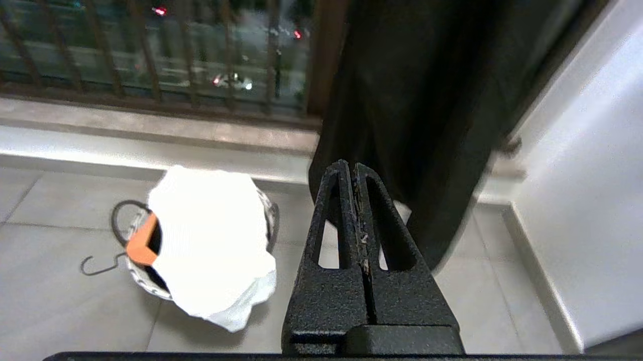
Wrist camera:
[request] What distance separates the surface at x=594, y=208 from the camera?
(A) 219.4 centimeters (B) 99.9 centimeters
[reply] B
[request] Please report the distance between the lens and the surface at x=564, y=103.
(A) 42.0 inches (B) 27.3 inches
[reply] A
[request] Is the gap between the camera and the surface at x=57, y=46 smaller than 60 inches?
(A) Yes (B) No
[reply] A
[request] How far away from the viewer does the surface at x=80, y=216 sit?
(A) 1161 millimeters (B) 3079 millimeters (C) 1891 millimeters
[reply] A
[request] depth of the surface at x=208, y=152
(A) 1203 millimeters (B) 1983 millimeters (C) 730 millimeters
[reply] A
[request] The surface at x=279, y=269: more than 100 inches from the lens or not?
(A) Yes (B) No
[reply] B
